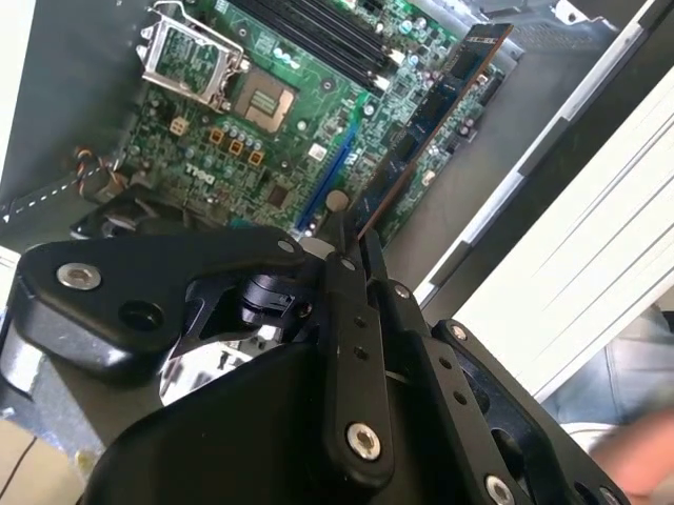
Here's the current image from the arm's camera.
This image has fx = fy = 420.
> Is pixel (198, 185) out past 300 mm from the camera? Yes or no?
yes
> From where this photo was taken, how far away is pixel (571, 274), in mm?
431 mm
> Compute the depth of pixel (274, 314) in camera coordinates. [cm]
11.2 cm
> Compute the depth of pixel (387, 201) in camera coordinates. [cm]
15.0 cm
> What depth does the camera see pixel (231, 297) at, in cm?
10.6 cm
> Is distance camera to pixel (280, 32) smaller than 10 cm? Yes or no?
no
